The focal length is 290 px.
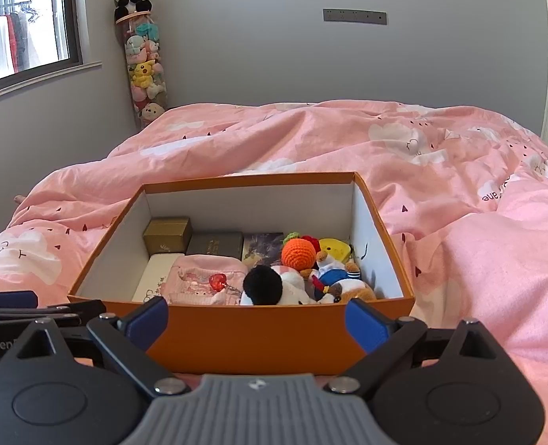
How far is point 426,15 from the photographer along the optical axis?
1.447m

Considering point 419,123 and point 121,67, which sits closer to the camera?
point 419,123

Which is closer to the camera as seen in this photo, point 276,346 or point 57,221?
point 276,346

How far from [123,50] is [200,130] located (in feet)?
5.155

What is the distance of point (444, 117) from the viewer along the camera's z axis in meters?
0.993

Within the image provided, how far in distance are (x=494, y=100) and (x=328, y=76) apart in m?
1.311

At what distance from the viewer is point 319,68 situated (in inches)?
71.31

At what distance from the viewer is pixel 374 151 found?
1.761 feet

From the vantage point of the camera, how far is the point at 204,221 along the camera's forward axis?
1.380ft

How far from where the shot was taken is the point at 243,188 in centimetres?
39.1

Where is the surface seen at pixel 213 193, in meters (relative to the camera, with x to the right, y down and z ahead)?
(-0.082, -0.040, 0.396)

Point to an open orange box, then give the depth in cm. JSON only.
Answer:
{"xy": [255, 335], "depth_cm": 22.4}

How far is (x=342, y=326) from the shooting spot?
8.55 inches

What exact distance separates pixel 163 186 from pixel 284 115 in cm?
35.3

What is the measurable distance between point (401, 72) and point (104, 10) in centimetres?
211.8

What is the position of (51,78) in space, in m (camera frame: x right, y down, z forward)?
(-1.226, -0.825, 1.159)

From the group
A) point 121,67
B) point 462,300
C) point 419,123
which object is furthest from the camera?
point 121,67

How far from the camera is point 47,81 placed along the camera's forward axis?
3.722ft
